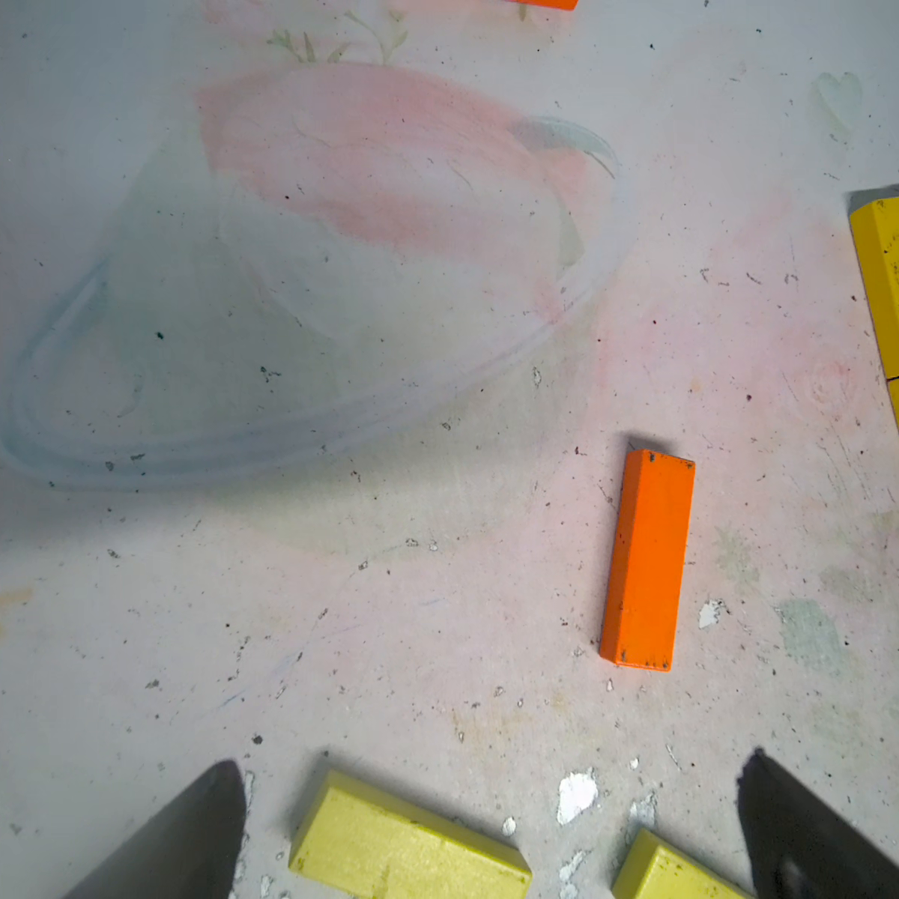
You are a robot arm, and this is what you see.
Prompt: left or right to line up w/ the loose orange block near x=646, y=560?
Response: Right.

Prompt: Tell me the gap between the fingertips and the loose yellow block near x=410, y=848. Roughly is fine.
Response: Approx. 126 millimetres.

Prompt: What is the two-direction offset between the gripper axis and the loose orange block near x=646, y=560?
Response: Right 68 millimetres and down 42 millimetres.

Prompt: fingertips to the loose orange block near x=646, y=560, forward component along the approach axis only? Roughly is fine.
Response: Approx. 119 millimetres.

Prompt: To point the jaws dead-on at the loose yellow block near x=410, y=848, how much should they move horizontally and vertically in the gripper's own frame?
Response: Left 30 millimetres and down 113 millimetres.

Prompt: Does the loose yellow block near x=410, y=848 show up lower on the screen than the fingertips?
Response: Yes.

